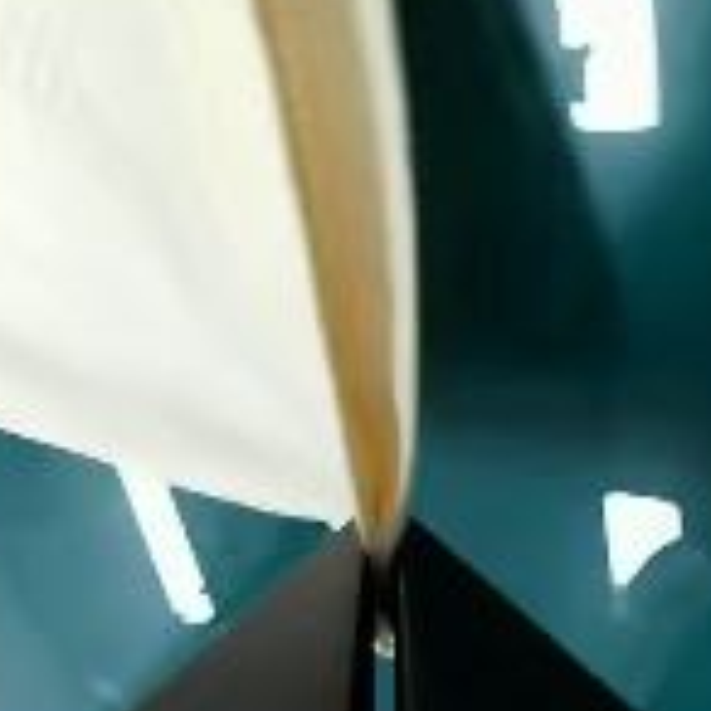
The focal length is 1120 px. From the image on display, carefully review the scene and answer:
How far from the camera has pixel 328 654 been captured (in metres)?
0.118

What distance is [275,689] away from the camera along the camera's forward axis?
0.110 m

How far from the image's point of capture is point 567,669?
0.117 meters

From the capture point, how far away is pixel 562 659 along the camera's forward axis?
119 mm

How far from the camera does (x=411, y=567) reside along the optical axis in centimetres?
14.5

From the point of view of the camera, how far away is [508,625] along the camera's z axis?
0.128 meters

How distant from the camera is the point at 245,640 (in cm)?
12.1

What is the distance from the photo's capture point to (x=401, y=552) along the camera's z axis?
0.149 m

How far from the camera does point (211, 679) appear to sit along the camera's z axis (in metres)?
0.111
